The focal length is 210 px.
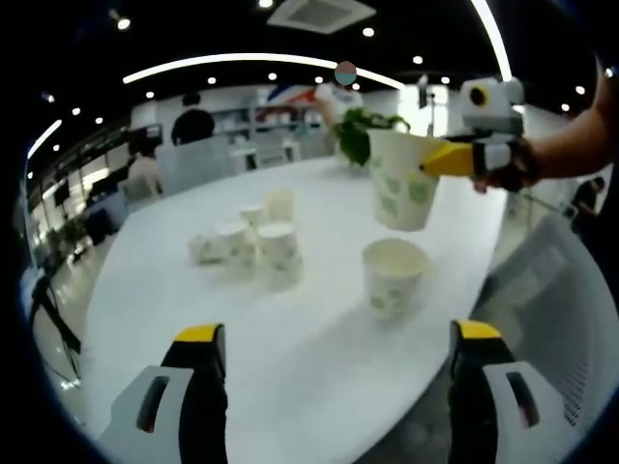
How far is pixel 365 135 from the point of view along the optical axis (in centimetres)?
71.6

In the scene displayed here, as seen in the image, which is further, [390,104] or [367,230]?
[390,104]

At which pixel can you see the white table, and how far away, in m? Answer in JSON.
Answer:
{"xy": [290, 368], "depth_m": 0.178}

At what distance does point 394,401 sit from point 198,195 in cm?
96.6

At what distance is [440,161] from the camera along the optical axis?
5.14 inches

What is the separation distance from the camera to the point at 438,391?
0.139 m

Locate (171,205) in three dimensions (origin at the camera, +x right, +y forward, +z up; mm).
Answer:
(-687, 693, 138)

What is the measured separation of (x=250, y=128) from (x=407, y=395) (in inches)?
221.51

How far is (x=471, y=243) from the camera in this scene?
371mm

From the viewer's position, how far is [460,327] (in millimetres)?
79

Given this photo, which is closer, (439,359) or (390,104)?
(439,359)

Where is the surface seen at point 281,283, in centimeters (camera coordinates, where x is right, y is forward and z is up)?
(-6.9, 28.6, -6.7)

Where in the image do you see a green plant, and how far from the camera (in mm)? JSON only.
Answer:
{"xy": [359, 130], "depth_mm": 703}

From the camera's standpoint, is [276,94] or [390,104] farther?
[390,104]

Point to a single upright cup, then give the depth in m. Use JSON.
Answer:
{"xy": [395, 279], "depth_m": 0.191}

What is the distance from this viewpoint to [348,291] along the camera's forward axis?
27.9 cm

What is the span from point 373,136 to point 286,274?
208 millimetres

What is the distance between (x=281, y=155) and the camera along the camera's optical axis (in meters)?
2.936

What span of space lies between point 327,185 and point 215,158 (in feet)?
2.385

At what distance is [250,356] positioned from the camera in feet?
0.617
